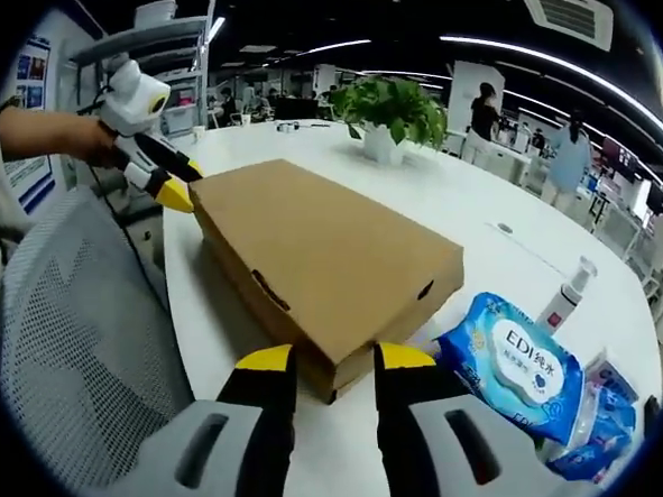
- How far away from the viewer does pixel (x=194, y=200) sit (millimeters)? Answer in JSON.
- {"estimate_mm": 241}
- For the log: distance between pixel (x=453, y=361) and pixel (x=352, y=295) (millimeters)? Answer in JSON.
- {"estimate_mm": 115}
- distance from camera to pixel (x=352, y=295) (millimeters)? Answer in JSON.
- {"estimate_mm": 133}
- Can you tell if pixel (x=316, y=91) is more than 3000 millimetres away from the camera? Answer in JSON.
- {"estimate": true}
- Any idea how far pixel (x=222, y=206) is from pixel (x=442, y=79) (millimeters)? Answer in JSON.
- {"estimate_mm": 6519}
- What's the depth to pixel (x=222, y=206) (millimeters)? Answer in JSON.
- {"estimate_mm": 211}
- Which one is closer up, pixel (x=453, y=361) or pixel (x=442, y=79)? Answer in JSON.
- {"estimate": "pixel (x=453, y=361)"}
